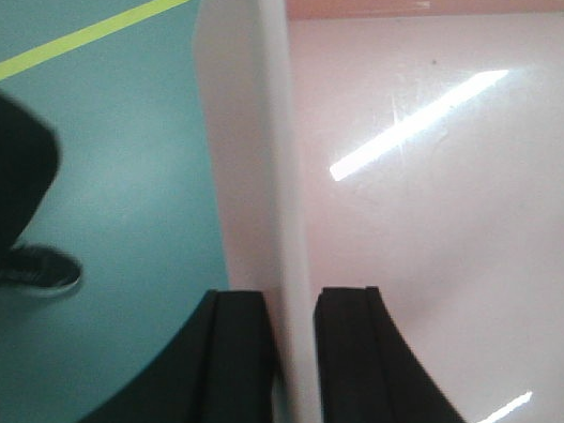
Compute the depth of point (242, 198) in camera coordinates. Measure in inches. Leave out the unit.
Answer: 6
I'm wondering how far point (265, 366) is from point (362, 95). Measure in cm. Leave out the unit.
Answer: 17
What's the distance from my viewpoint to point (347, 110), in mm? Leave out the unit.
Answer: 240
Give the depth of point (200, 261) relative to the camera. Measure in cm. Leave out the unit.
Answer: 127
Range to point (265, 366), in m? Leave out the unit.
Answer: 0.10
